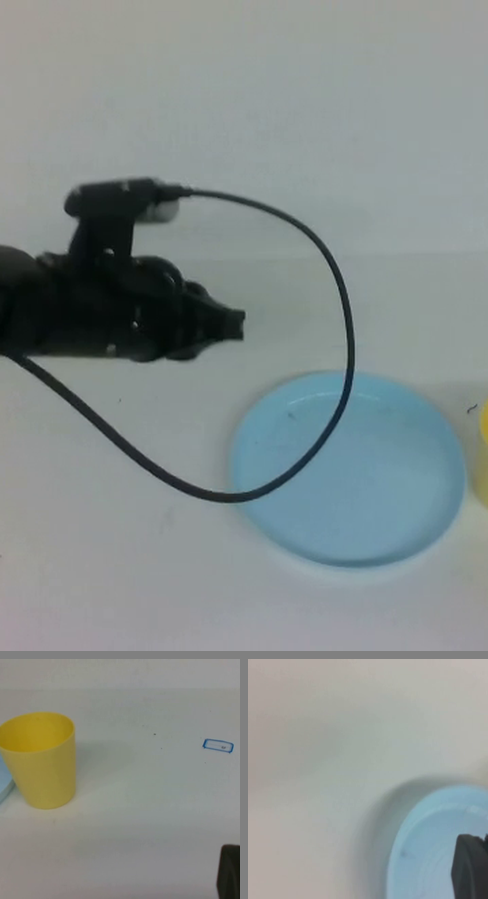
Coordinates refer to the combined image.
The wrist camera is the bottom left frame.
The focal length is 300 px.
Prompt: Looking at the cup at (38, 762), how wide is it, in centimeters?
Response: 6.7

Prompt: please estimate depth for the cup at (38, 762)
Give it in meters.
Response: 0.271

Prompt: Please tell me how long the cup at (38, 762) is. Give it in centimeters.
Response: 10.4

